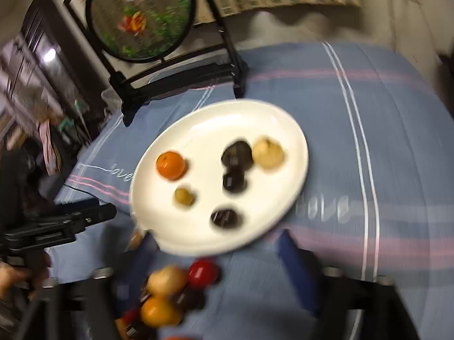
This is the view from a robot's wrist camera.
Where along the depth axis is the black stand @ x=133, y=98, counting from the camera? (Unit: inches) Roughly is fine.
It's roughly 21 inches from the lens.
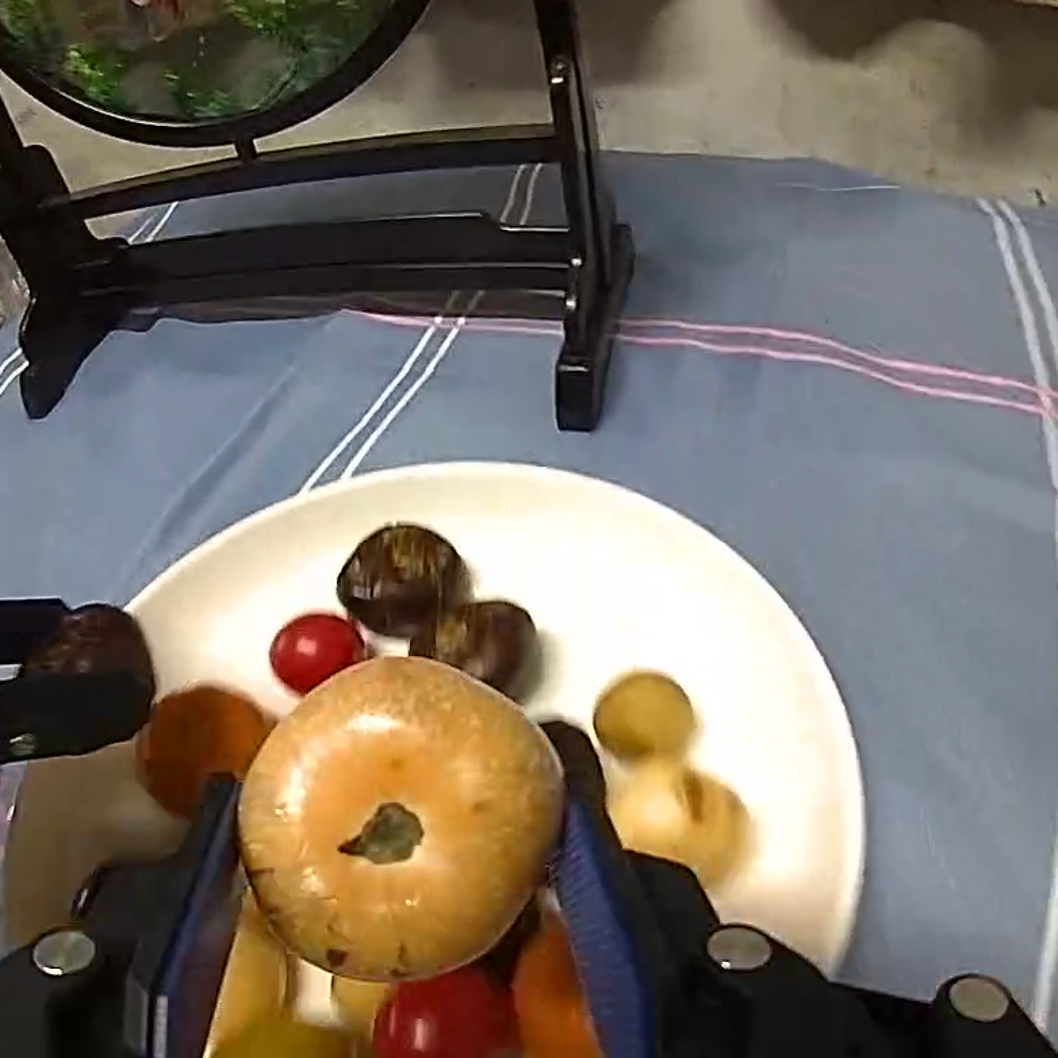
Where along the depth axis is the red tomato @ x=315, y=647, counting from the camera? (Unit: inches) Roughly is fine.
It's roughly 11 inches from the lens.
